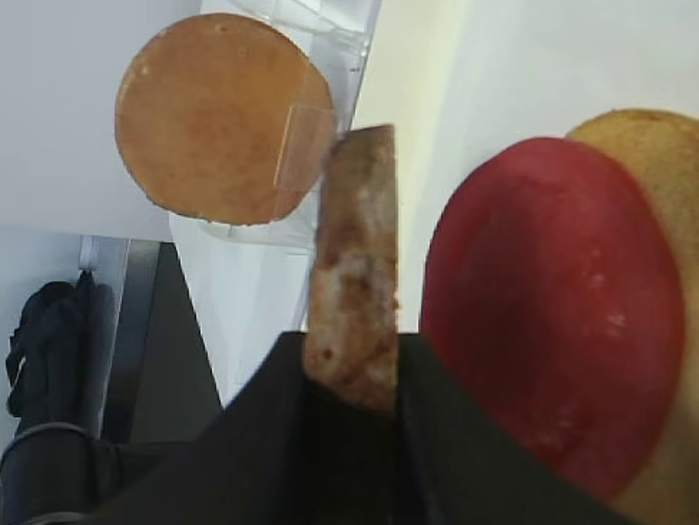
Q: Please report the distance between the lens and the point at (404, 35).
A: 24.2cm
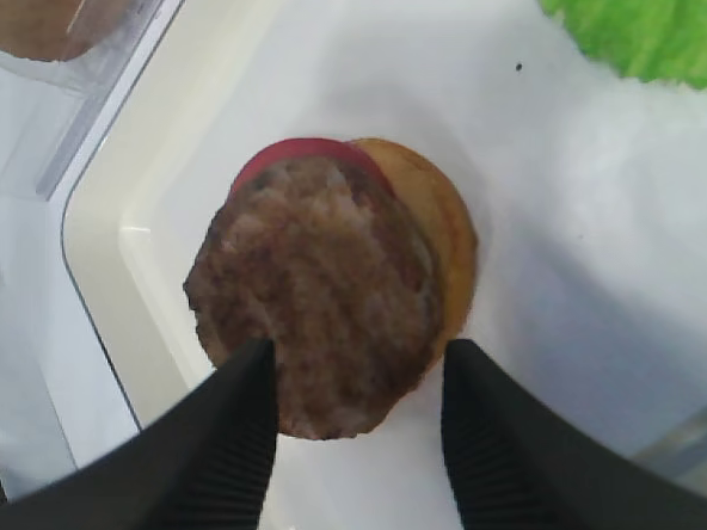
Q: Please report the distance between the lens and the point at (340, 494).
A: 21.7cm
